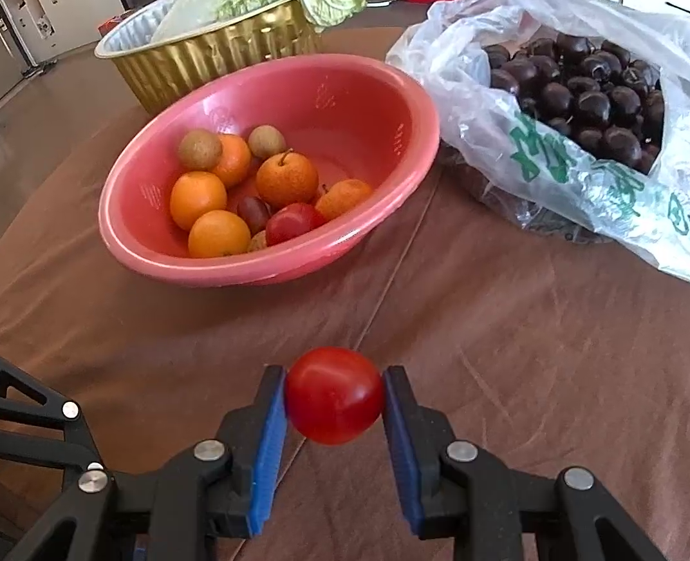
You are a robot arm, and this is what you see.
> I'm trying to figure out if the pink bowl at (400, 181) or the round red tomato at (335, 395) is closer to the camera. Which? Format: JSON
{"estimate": "round red tomato"}
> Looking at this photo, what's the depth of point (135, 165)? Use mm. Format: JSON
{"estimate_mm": 215}
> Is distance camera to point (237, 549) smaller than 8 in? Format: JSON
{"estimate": true}
